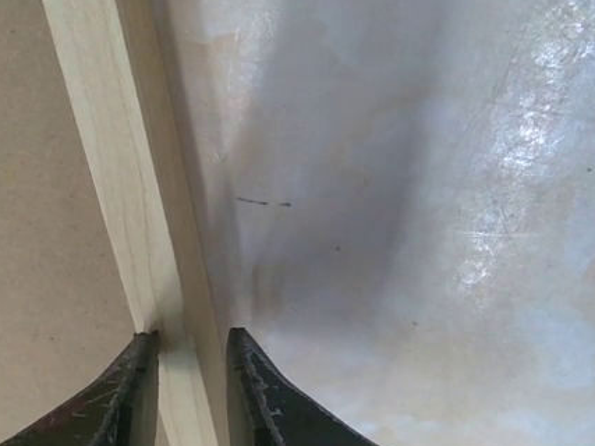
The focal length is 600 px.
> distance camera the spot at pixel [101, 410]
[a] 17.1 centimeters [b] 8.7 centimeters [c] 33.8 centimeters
b
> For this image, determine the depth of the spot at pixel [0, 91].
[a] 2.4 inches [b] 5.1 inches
b
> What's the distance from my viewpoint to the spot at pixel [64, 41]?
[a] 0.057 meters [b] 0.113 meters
b
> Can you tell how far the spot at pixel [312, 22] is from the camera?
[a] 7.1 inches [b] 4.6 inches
b
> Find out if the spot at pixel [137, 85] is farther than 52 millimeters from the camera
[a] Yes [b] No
a
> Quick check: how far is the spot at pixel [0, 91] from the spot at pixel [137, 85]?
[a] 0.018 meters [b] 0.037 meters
b
